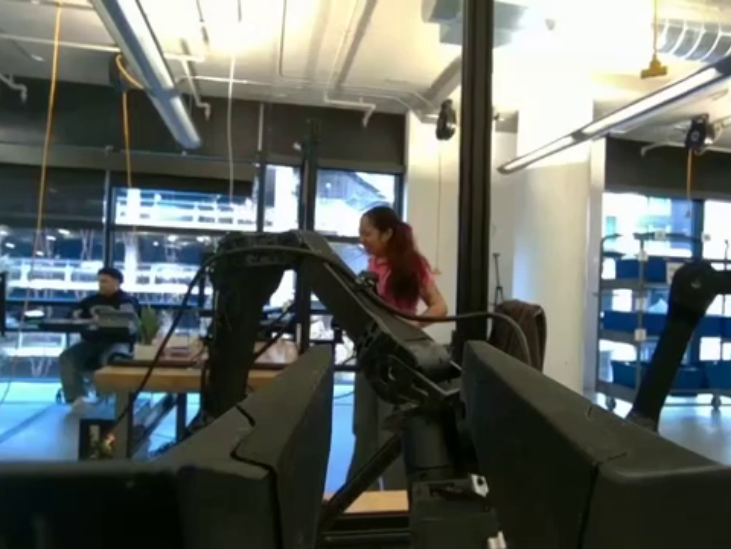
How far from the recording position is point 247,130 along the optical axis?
445.9cm

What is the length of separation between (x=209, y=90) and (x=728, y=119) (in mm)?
4579

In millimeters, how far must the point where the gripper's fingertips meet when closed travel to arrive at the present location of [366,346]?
353

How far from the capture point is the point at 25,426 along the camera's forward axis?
10.456ft

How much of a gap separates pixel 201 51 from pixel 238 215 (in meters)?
1.372

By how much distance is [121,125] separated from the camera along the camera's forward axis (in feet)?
13.724

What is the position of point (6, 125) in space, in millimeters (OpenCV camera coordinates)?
(-2971, -1230, 3967)

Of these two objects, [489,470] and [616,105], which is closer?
[489,470]

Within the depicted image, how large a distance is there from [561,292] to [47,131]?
460.4cm

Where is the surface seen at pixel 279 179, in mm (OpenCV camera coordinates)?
(-778, -856, 4437)

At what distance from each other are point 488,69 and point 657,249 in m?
4.975

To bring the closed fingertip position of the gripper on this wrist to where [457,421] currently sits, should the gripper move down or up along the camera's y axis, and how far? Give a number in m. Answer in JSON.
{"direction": "down", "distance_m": 0.104}

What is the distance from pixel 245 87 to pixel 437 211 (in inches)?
80.05

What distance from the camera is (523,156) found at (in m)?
4.591

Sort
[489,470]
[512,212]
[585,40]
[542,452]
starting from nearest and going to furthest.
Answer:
[542,452] < [489,470] < [585,40] < [512,212]

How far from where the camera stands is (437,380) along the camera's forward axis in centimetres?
43.7

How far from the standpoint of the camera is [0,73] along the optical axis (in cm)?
395.6

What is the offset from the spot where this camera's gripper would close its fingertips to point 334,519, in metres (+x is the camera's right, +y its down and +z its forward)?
(-0.051, 0.324, 0.576)

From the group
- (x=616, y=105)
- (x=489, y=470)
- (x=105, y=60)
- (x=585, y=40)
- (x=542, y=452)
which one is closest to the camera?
(x=542, y=452)

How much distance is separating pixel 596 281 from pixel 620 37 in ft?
6.689

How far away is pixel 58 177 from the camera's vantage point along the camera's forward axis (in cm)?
405.6

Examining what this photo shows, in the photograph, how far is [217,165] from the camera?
437.3 cm

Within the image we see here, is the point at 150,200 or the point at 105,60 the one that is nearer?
the point at 105,60

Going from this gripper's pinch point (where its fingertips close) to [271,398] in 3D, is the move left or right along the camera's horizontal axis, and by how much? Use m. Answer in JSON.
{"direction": "left", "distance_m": 0.021}

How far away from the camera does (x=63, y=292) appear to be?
13.208 feet

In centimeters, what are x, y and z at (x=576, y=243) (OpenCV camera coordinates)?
(185.4, -27.4, 439.3)

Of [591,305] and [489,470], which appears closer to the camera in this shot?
[489,470]
